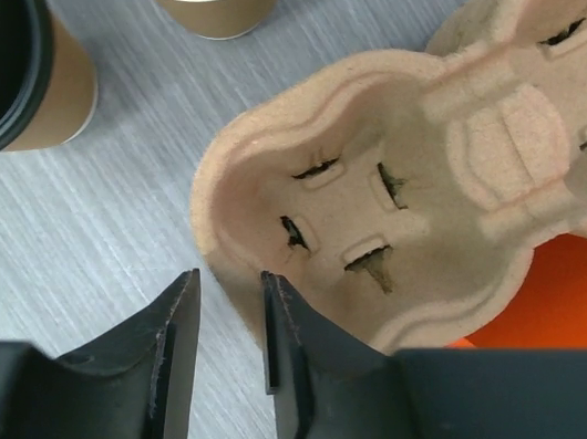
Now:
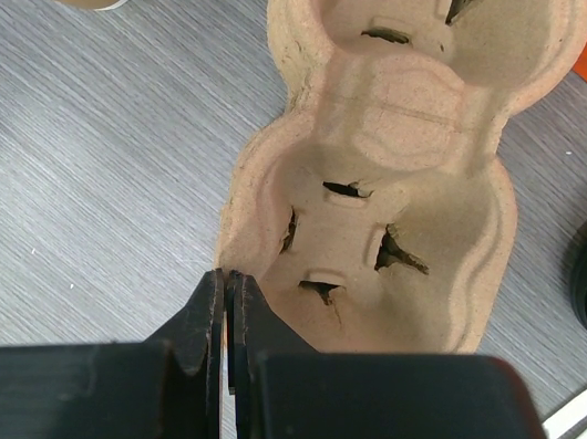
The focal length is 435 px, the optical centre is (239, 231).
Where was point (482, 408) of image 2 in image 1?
on the gripper
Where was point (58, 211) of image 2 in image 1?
out of view
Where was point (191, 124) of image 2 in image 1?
[86, 278]
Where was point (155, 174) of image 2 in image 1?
[36, 312]
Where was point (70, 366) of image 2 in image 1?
on the gripper
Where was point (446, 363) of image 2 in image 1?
on the gripper
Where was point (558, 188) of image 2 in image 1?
out of view
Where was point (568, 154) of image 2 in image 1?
hidden
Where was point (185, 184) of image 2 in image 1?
[63, 331]
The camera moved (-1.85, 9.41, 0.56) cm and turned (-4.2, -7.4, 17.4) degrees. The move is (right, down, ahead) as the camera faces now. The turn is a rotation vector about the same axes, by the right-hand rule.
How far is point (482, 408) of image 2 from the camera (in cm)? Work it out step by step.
Match in image 1: it moves with the camera, so can't triangulate
Estimated depth ≈ 3.1 cm
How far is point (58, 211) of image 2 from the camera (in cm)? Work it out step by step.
Match in image 1: out of view, so can't triangulate
Estimated depth ≈ 28.2 cm
